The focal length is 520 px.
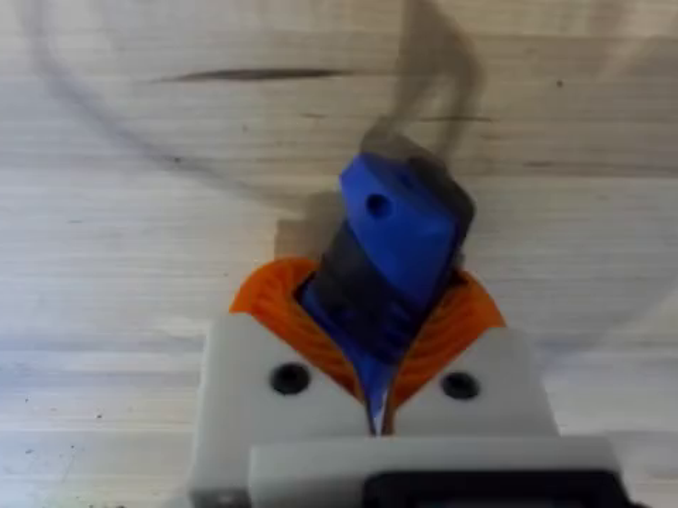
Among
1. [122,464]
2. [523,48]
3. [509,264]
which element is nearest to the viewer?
[523,48]

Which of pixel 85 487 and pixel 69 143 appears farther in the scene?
pixel 85 487

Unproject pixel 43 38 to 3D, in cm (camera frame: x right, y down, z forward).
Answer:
(-8.8, -6.4, 15.8)

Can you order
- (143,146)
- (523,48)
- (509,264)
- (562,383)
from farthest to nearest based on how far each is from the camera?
1. (562,383)
2. (509,264)
3. (143,146)
4. (523,48)

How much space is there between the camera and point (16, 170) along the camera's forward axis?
184 mm

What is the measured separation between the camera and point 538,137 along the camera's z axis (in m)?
0.17

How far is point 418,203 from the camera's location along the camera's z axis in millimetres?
167

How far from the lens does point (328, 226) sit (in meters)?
0.19

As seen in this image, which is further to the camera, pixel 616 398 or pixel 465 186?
pixel 616 398

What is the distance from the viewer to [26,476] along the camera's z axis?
296 millimetres

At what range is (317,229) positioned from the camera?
0.19 metres

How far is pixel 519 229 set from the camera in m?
0.19

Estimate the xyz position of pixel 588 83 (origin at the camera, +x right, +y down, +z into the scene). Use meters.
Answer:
(0.078, -0.053, 0.156)

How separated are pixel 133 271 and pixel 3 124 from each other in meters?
0.07

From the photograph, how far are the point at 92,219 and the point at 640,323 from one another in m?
0.22

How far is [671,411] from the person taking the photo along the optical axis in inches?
9.63

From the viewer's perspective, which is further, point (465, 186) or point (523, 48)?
point (465, 186)

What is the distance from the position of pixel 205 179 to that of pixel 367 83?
6.6 cm

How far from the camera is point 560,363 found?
0.23 metres

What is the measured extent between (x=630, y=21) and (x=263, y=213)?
13.2cm

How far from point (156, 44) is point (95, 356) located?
5.72 inches

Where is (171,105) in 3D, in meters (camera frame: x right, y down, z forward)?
(-0.053, -0.048, 0.168)

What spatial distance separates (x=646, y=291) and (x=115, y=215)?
208 millimetres
